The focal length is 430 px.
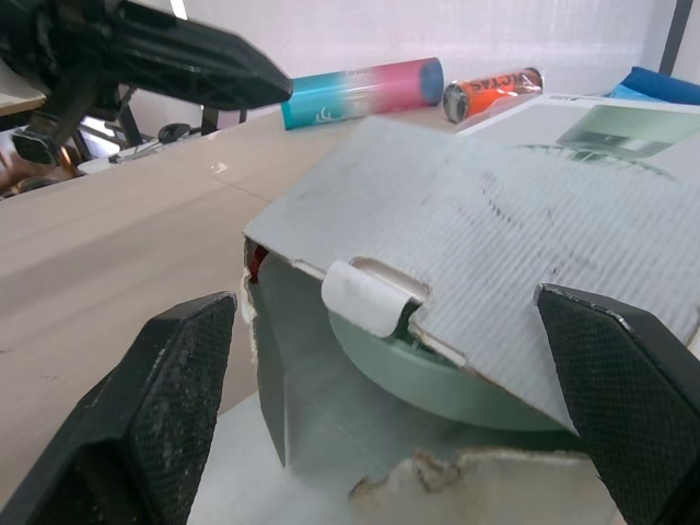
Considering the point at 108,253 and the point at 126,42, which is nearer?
the point at 126,42

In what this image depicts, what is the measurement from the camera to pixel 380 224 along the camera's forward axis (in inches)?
5.67

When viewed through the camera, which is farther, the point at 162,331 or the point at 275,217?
the point at 275,217

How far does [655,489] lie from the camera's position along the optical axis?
6.1cm

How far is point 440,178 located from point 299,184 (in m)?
0.057

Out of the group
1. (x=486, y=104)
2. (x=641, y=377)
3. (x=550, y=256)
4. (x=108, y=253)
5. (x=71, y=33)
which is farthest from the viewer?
(x=486, y=104)

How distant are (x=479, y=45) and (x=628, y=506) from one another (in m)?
0.754

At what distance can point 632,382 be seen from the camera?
6.6cm

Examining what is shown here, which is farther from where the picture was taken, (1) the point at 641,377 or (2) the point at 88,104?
(2) the point at 88,104

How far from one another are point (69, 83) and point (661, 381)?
20.2 centimetres

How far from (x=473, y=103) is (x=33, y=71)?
0.469 meters

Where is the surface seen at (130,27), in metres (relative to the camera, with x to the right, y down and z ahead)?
(-0.084, -0.090, 0.164)

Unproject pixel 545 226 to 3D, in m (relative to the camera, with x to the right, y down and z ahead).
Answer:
(0.057, -0.011, 0.125)

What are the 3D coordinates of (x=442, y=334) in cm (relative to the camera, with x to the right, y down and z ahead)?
(2.3, 1.7, 10.4)

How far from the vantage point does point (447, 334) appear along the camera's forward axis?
0.341 feet

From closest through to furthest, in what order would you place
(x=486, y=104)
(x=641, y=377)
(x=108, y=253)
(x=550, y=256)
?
(x=641, y=377), (x=550, y=256), (x=108, y=253), (x=486, y=104)

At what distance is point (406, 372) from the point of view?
116mm

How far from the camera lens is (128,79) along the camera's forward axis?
17.3 cm

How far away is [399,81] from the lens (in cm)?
59.8

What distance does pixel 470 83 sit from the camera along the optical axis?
0.530m

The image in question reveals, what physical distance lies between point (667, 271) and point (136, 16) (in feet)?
0.645

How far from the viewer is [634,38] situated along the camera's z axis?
1.772 feet

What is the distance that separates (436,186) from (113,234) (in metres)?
0.347
